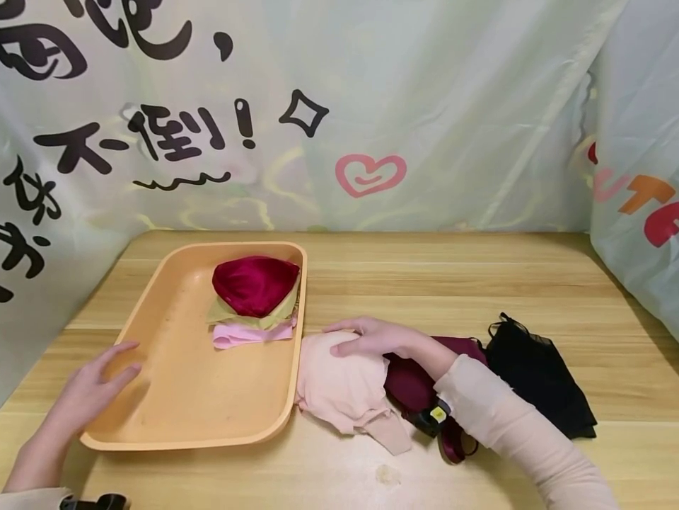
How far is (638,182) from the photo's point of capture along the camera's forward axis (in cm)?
49.2

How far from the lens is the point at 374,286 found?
606 millimetres

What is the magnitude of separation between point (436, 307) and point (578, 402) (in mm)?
234

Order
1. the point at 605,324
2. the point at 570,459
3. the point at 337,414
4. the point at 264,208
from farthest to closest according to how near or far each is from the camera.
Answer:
the point at 264,208
the point at 605,324
the point at 337,414
the point at 570,459

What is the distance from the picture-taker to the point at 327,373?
1.382ft

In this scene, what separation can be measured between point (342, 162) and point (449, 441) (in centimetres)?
46.4

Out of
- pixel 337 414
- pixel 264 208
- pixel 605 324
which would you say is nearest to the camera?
pixel 337 414

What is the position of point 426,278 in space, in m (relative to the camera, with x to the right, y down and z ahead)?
(0.163, 0.048, 0.613)

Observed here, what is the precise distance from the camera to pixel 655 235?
1.615ft

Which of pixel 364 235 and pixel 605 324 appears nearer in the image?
pixel 605 324

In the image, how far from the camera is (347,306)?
22.76 inches

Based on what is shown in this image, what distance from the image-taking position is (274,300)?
0.512 meters

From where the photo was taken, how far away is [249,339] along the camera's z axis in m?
0.525

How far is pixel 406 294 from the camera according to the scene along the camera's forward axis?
586mm

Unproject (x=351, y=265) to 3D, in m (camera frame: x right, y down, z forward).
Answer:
(0.024, 0.022, 0.653)

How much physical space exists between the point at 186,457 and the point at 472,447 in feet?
1.153

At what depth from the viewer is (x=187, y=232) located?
0.764 meters

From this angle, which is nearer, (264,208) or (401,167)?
(401,167)

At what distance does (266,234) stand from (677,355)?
0.752m

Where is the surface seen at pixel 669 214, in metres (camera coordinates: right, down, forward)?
(0.498, -0.068, 0.473)

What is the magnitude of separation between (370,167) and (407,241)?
0.708 feet

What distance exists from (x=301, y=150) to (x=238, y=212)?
22.3cm

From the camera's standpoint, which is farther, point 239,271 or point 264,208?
point 264,208
